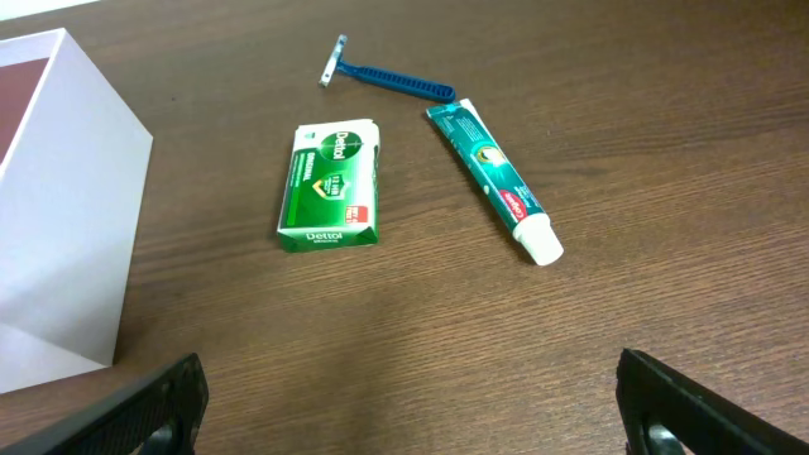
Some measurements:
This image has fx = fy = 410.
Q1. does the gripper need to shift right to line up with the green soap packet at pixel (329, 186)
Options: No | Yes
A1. No

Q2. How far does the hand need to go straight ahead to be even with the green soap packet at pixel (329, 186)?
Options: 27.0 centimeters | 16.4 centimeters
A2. 16.4 centimeters

